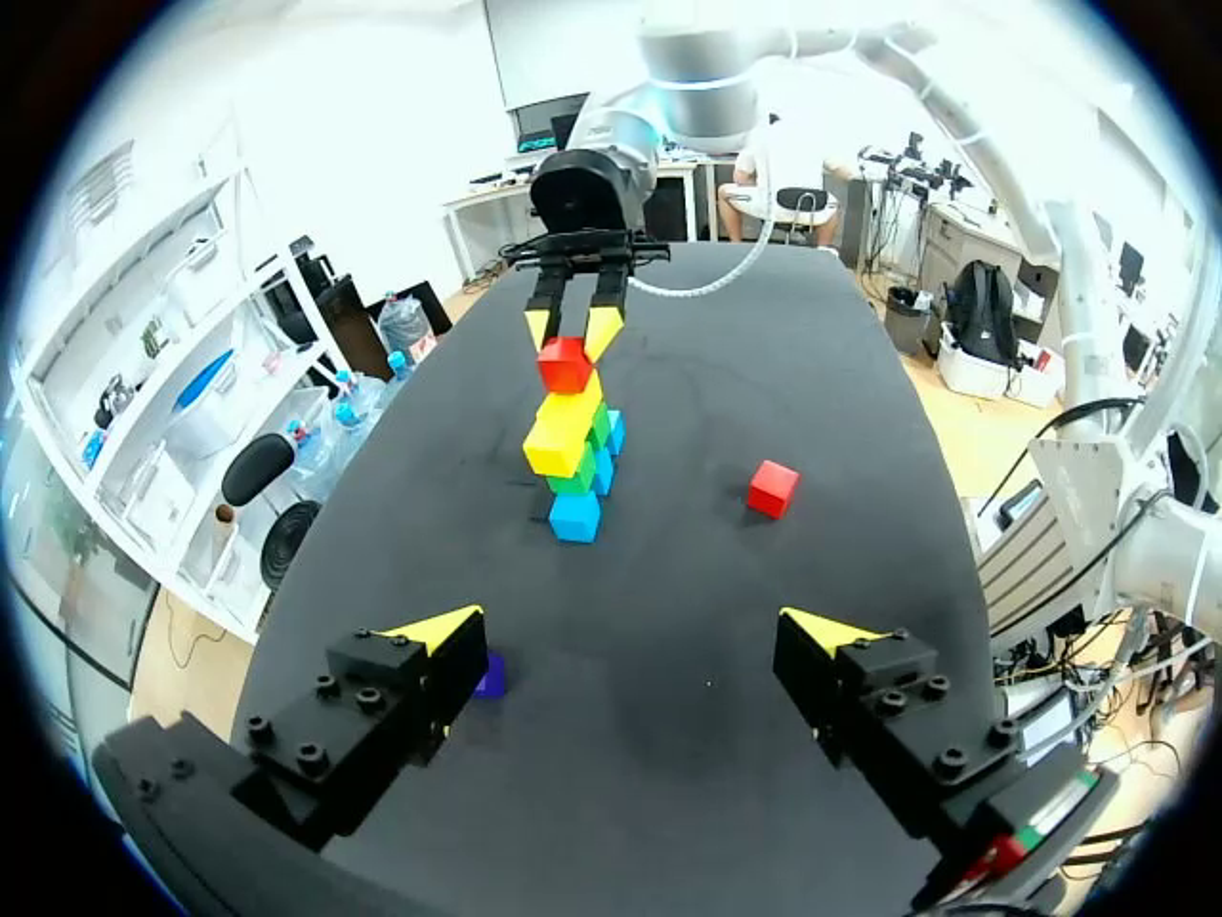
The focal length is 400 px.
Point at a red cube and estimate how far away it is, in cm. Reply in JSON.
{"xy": [774, 486], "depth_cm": 29.6}
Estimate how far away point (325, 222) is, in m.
1.433
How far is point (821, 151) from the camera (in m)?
1.631
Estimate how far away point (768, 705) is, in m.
0.218
